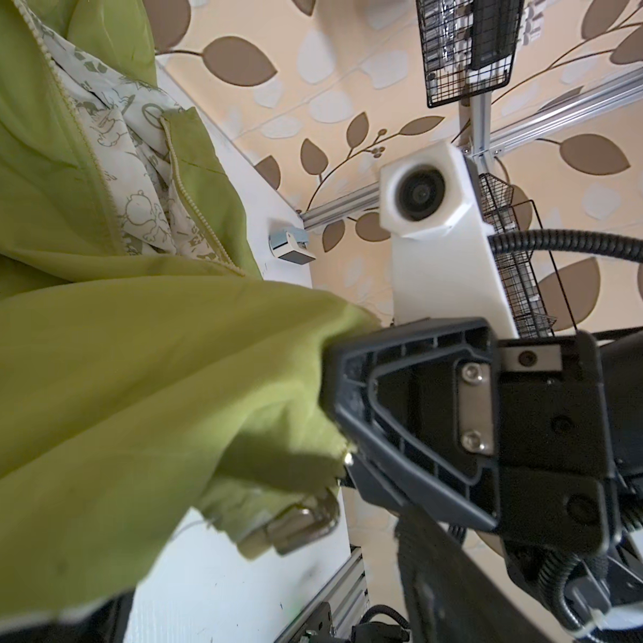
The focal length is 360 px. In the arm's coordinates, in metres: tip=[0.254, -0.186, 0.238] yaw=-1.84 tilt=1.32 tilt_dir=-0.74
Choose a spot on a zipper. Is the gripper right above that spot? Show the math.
Zipper: pixel (97, 159)
Spot straight below the gripper: (209, 532)
Gap right in the image ≈ -0.010 m
Gap up in the image ≈ 0.245 m
Image right, in the arm's axes = (cos(yaw), sin(yaw)) = (cos(-1.84), sin(-1.84)) = (-0.266, -0.964)
Image up, in the arm's axes = (-sin(yaw), cos(yaw)) = (0.964, -0.266)
Move = gap right × image right + gap up × image up = -0.010 × (-0.266, -0.964) + 0.245 × (0.964, -0.266) = (0.239, -0.056) m
Goal = tip + move = (0.254, -0.186) + (0.239, -0.056) = (0.493, -0.242) m
Length of the move = √(0.239² + (-0.056)²) = 0.245 m
Lined up (within 0.02 m)? 0.245 ≥ 0.02, so no
